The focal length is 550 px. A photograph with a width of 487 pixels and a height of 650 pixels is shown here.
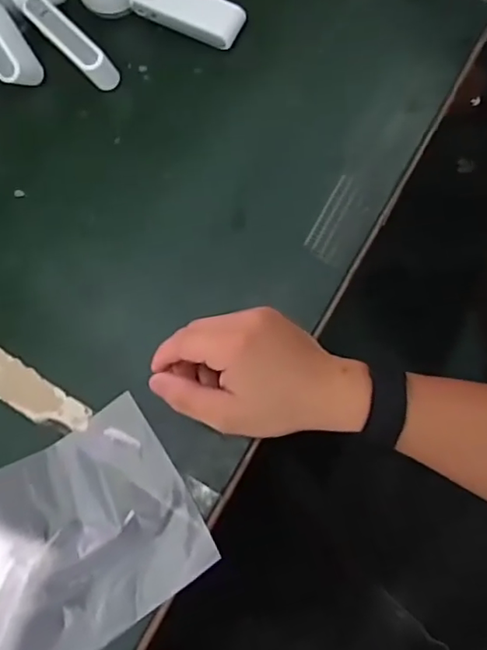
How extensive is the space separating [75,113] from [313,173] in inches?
9.00

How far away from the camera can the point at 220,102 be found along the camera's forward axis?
0.478 meters

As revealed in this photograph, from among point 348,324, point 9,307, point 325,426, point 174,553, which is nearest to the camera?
point 325,426

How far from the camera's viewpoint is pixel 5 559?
39.4 cm

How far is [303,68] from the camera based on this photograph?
1.519ft

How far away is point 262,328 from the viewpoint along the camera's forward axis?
368mm

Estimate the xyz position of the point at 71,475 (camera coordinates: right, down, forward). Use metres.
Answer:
(-0.114, 0.097, 0.424)

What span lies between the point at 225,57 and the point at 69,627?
0.450 metres

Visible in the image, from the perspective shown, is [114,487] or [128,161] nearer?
[114,487]

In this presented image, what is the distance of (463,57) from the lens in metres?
0.452

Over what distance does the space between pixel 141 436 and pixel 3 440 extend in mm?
99

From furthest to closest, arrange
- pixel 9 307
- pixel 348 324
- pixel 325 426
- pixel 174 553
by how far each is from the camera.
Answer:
pixel 348 324, pixel 9 307, pixel 174 553, pixel 325 426

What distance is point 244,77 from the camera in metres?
0.478

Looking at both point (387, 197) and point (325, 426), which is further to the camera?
point (387, 197)

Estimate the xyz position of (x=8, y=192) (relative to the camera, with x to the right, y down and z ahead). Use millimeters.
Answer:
(-201, -119, 495)

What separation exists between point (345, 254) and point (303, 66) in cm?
18.4

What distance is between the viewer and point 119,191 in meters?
0.475

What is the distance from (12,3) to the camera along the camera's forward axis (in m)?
0.489

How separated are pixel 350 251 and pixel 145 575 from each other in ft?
0.857

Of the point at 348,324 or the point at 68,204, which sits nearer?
the point at 68,204

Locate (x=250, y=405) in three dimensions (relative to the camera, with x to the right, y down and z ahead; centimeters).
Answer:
(0.7, 4.8, 37.0)

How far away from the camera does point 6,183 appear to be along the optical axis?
0.498m

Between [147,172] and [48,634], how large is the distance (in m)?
0.326
